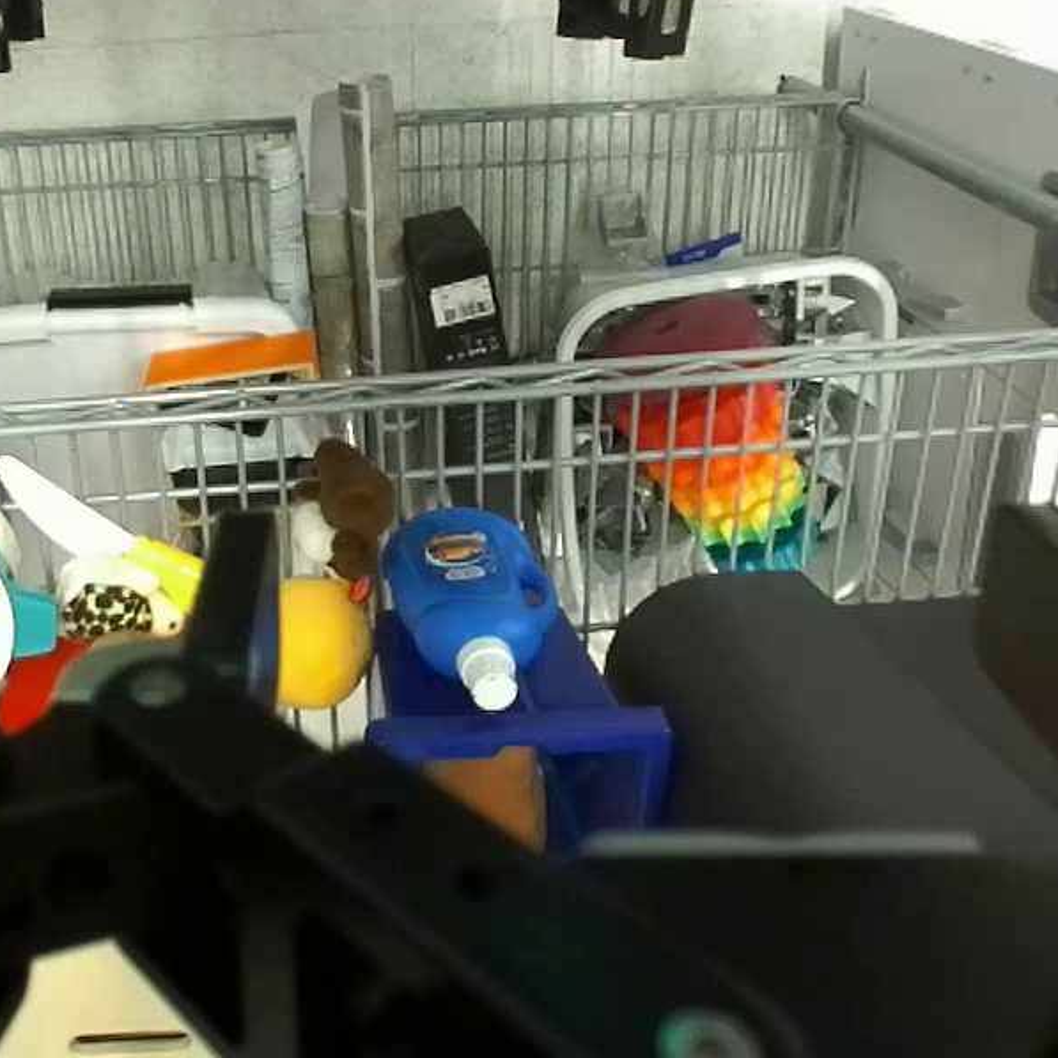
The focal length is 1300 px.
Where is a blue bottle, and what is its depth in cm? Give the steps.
Position in the image: (472, 594)
Edges: (412, 638), (541, 570)
Apparent size = sqrt((541 - 412)**2 + (638 - 570)**2) = 146 px
Real size ~ 7.0 cm
Distance = focal length * real size / apparent size = 1300 * 7.0 / 146 = 62.3 cm
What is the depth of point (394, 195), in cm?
114.5
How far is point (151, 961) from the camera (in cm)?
11.3
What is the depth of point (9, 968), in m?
0.111
